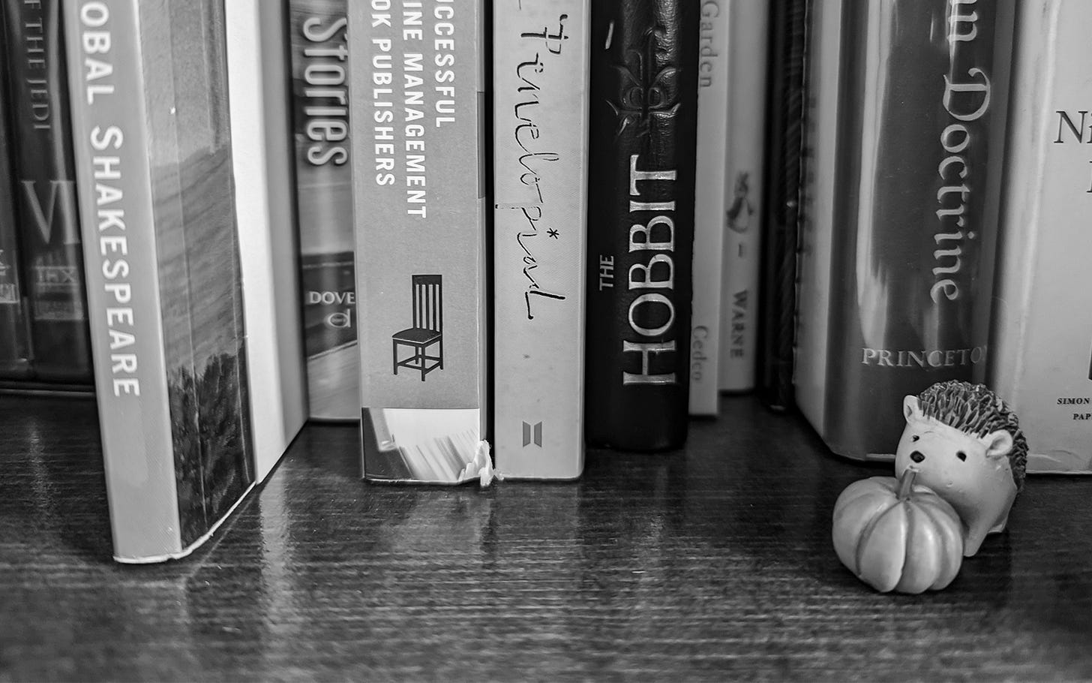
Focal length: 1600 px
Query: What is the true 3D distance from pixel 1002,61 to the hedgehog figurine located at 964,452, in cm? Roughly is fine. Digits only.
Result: 10
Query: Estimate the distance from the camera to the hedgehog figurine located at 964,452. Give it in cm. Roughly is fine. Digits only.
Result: 38
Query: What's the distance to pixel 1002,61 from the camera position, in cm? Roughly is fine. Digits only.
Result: 41
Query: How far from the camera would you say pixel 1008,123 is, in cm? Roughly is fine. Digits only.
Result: 42
